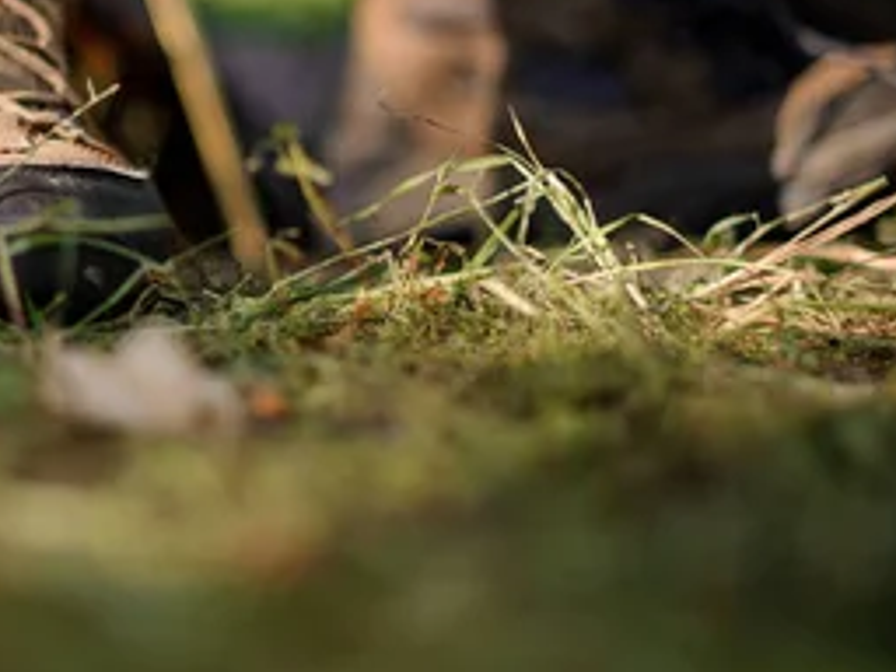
In this image, the depth of the boot pair on ground at x=656, y=40 is roughly one hundred seventeen centimetres.
In this image, the depth of the surface at x=120, y=645 is roughly sixty-two centimetres.
In this image, the depth of the surface at x=439, y=299 is roughly eighty-seven centimetres.
In this image, the depth of the fallen leaf at x=141, y=390 is roughly seventy-two centimetres.
In this image, the depth of the dry stick at x=166, y=1 is roughly one hundred twenty-eight centimetres.
In this image, the depth of the surface at x=460, y=15 is roughly one hundred twenty centimetres.
